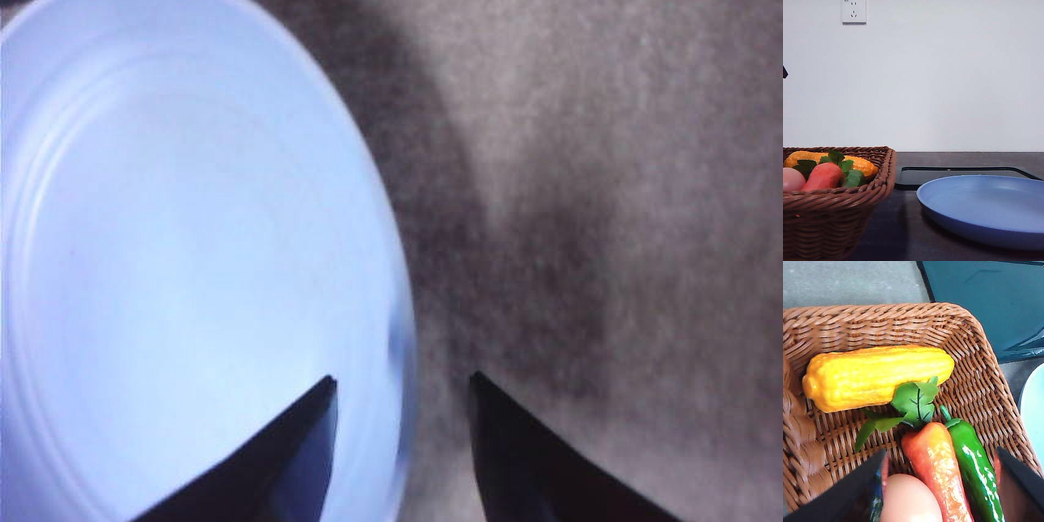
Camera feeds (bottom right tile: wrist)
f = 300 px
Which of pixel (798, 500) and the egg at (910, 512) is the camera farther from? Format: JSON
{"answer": "egg at (910, 512)"}
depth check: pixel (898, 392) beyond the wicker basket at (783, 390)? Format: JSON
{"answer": true}
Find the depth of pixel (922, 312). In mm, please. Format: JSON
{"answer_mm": 268}
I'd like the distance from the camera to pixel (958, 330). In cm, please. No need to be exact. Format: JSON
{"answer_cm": 30}
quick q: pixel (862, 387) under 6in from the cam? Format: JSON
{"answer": false}
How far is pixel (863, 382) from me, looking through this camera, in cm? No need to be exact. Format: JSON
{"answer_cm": 23}
